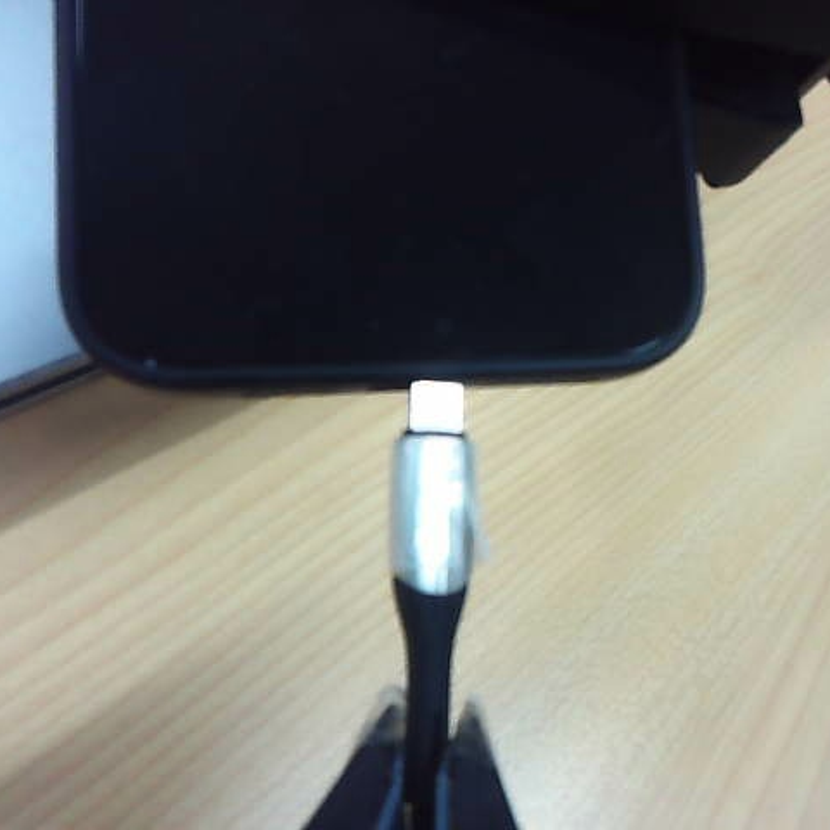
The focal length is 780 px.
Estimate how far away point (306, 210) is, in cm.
9.4
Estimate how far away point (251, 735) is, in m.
0.149
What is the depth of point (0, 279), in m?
0.145
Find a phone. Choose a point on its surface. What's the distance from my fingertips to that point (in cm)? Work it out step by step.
Where the fingertips would meet: pixel (427, 731), depth ~ 9.5 cm
Phone: pixel (379, 182), depth ~ 9.6 cm
Ahead = object depth - fingertip depth = 9.6 - 9.5 = 0.1 cm
Right of the fingertips ~ -0.6 cm
Down from the fingertips ~ -6.7 cm
Straight-line distance = sqrt(ahead**2 + right**2 + down**2) = sqrt(0.1**2 + (-0.6)**2 + (-6.7)**2) = 6.7 cm
